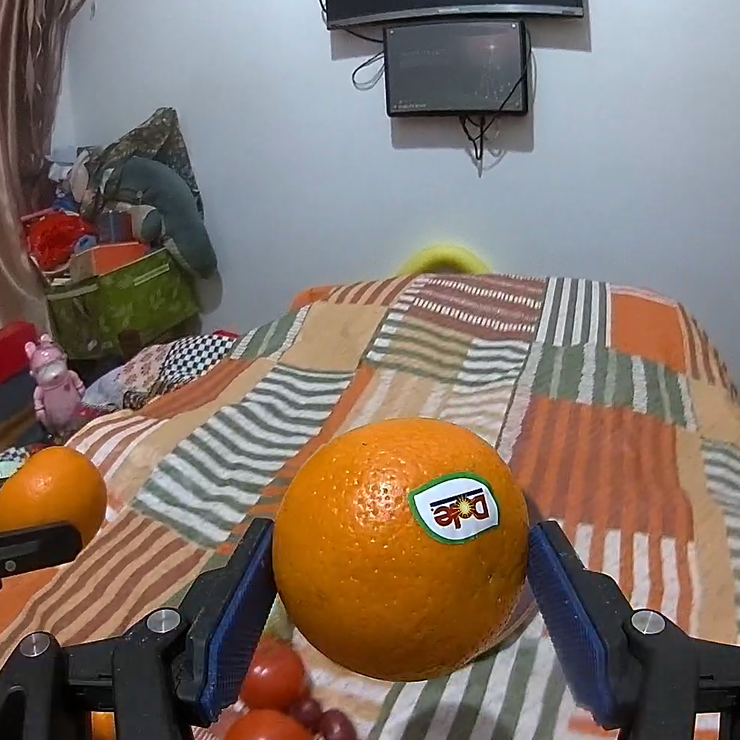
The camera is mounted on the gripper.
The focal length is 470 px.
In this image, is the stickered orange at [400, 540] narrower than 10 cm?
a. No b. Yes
b. Yes

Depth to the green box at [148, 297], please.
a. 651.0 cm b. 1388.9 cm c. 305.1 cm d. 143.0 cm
d. 143.0 cm

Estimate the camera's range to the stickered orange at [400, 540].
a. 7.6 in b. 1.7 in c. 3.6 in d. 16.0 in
c. 3.6 in

